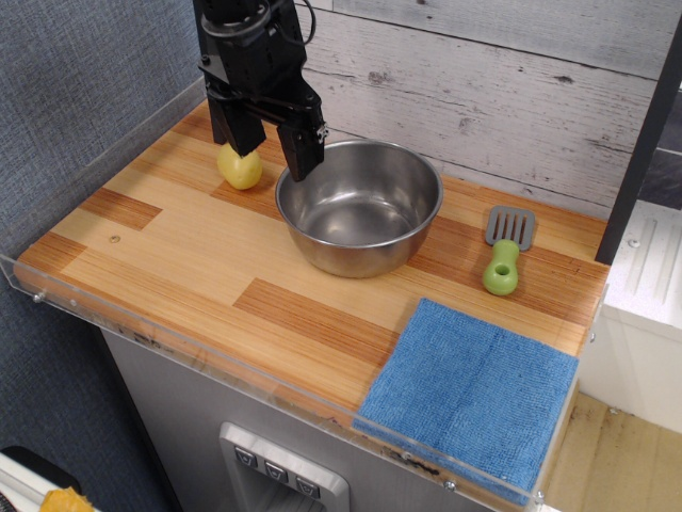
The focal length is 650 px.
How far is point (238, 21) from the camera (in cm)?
36.3
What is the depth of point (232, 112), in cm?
43.8
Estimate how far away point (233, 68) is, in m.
0.391
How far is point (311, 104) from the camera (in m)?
0.377
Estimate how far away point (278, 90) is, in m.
0.392
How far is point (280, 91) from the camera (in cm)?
39.1
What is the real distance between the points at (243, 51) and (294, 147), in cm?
6.4
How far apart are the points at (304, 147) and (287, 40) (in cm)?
6.5
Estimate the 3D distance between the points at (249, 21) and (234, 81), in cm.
4.8
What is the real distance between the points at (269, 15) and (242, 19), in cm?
1.7
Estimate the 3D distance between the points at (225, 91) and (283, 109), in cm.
4.9
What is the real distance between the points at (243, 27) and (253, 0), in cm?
1.7
